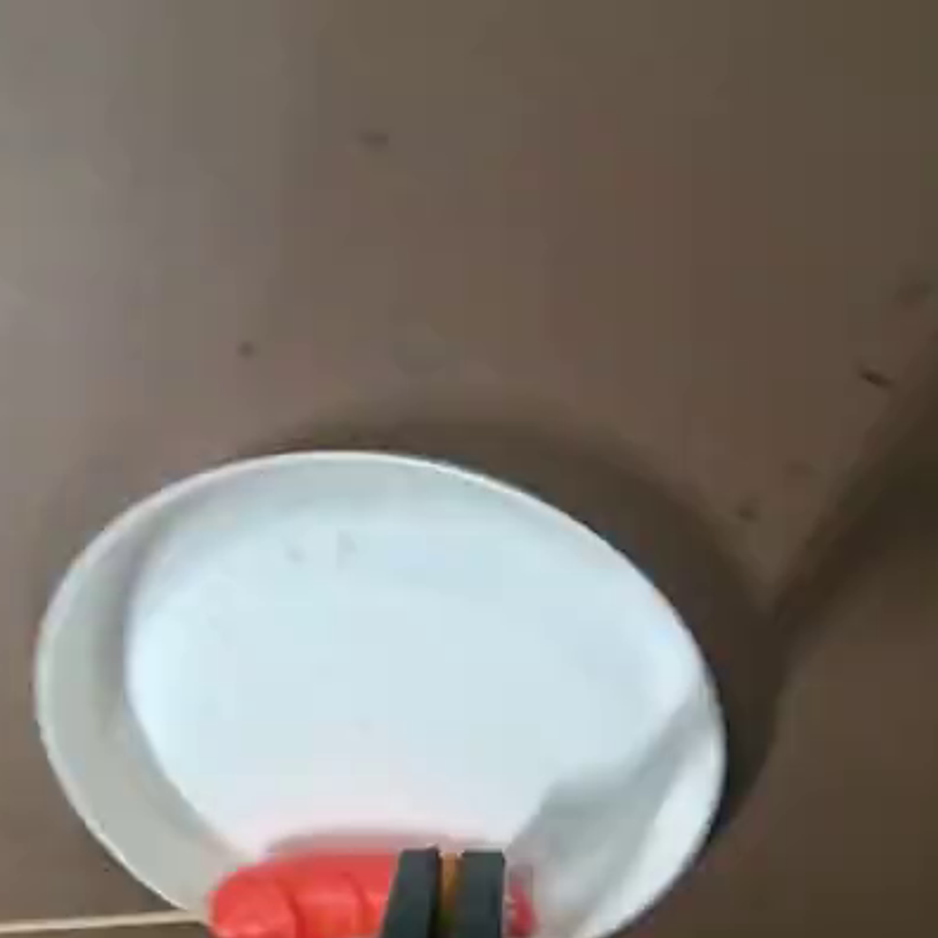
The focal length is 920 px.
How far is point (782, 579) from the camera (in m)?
0.234
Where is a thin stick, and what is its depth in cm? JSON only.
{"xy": [174, 917], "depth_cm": 29.3}
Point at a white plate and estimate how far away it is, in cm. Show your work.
Pixel: (309, 645)
Edge pixels: (36, 660), (718, 720)
Span in pixels = √((718 - 36)² + (720 - 660)²) = 685 px
Physical span ≈ 17.8 cm
Depth = focal length · physical span / span in pixels = 920 · 17.8 / 685 = 23.9 cm
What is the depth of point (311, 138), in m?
0.189
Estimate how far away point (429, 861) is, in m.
0.144
